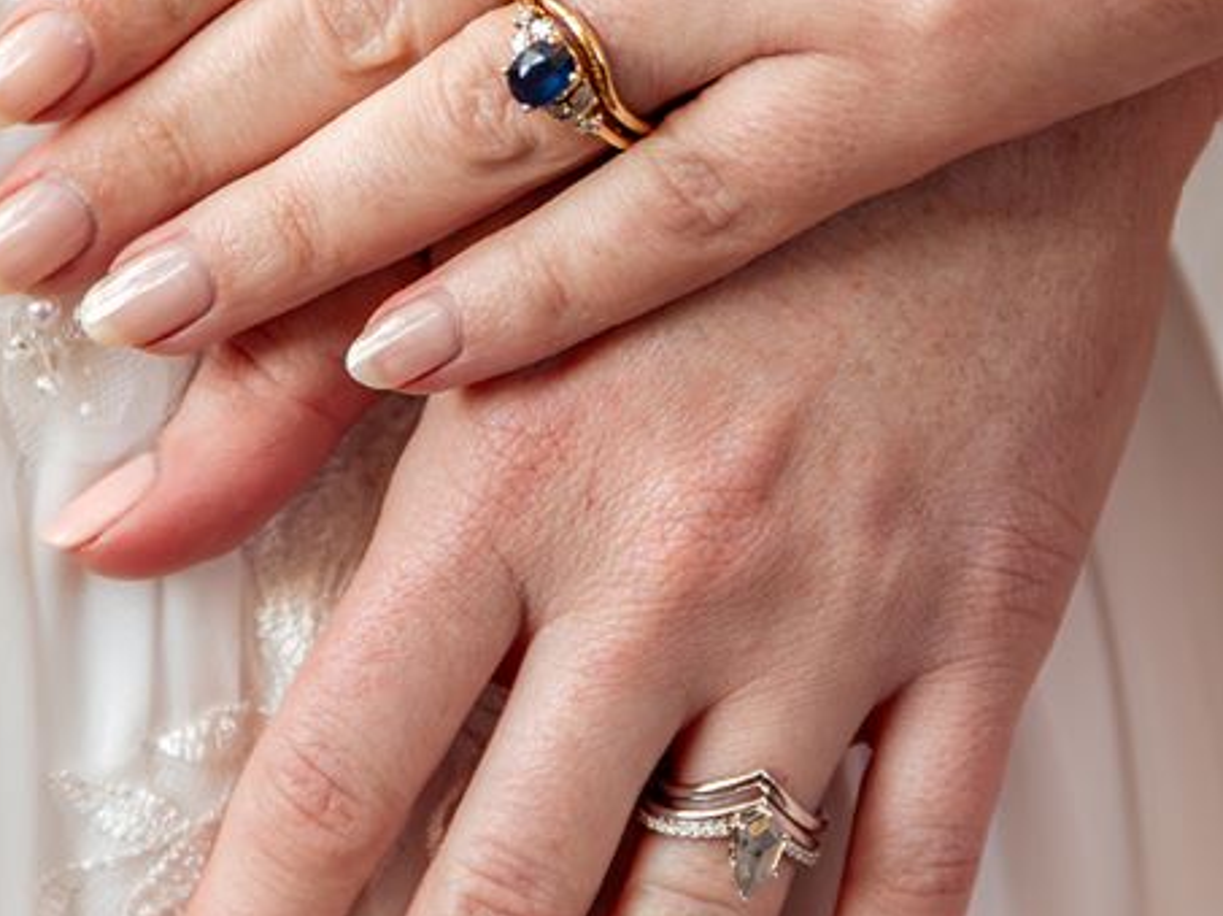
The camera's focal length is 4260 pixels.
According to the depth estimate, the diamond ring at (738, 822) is 0.50 metres from the camera.
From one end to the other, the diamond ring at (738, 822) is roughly 0.02 metres.
